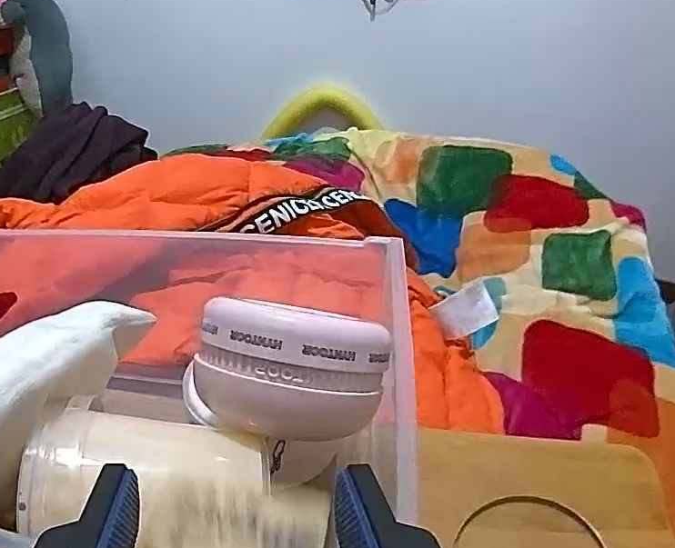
**Question:** Range to the orange jacket at (205, 204) (inches)?
**Answer:** 15.0

**Question:** Estimate the true distance between the spot at pixel (663, 272) and the patchwork quilt at (559, 249). Use inches.
**Answer:** 56.7

**Question:** Camera-to-cream cylinder at (168, 494) range (inches)?
**Answer:** 5.3

